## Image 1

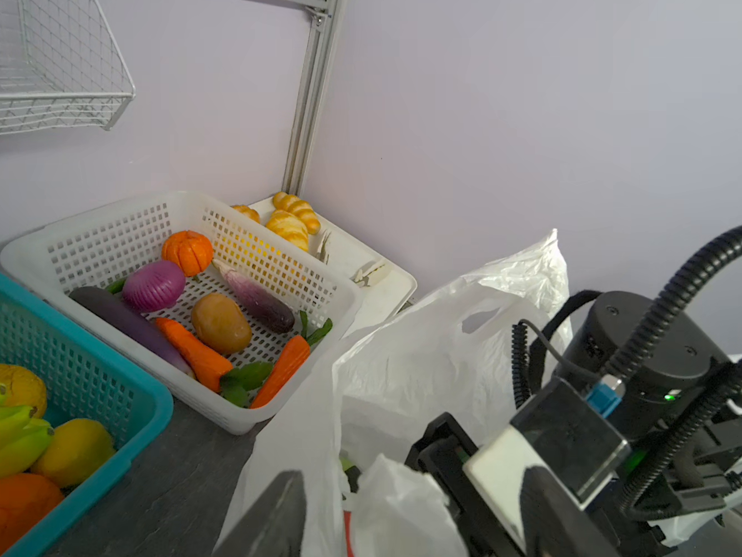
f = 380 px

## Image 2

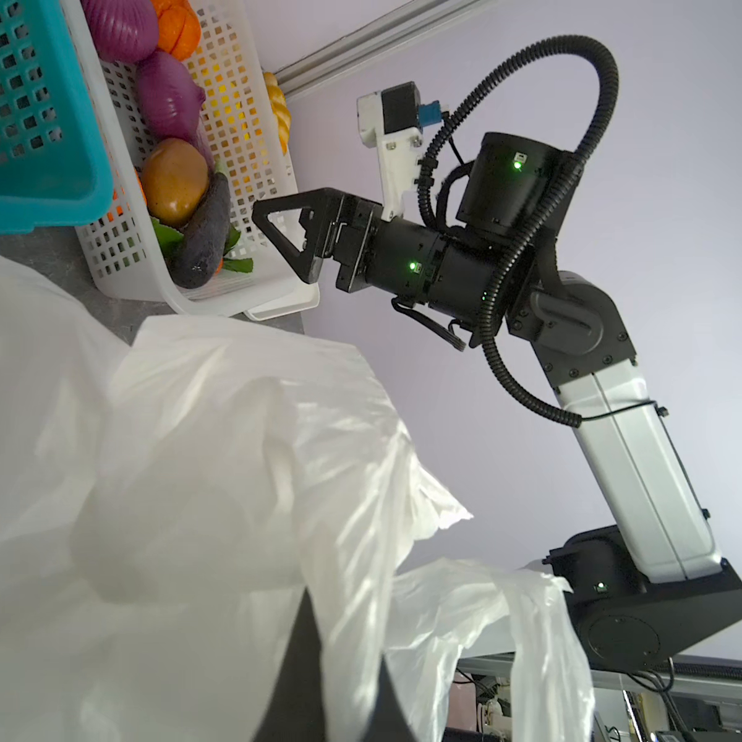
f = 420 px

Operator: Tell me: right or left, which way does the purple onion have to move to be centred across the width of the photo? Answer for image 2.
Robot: Right.
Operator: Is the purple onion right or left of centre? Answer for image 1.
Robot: Left.
